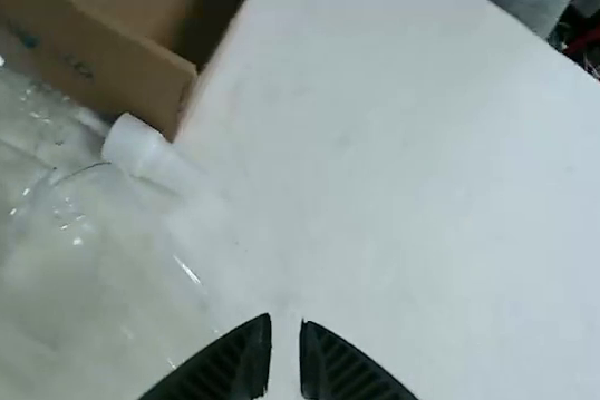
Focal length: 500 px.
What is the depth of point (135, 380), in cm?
19.9
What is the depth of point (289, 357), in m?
0.23
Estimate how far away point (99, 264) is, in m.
0.21
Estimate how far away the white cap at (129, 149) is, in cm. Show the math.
Physical span ≈ 2.2 cm
Opposite edges: (119, 167), (146, 125)
Apparent span = √((146 − 119)² + (167 − 125)²) = 50 px
Depth = focal length × physical span ÷ apparent span = 500 × 2.2 ÷ 50 = 22.0 cm
